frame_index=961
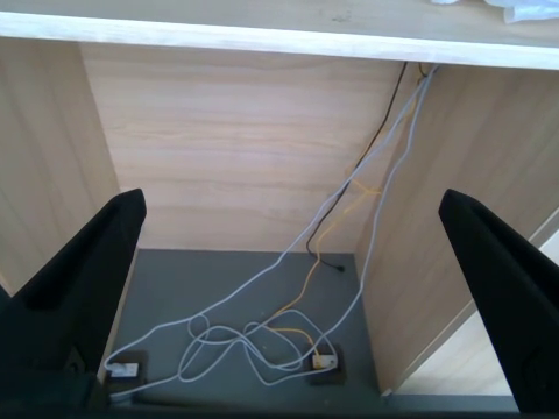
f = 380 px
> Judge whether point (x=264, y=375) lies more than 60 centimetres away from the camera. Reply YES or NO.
YES
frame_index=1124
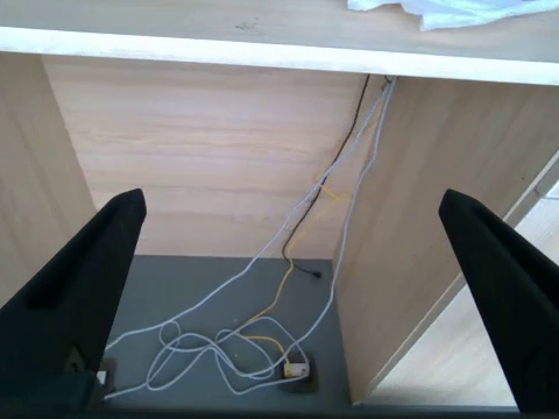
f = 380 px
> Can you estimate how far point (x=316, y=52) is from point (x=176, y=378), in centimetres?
99.1
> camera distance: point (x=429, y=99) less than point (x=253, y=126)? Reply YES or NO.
YES
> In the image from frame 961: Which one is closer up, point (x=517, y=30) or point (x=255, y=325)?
point (x=517, y=30)
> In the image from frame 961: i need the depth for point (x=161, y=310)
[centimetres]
115.5
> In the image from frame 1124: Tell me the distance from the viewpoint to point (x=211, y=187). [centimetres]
106.7
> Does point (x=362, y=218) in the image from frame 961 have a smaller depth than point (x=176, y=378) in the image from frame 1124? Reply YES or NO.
NO
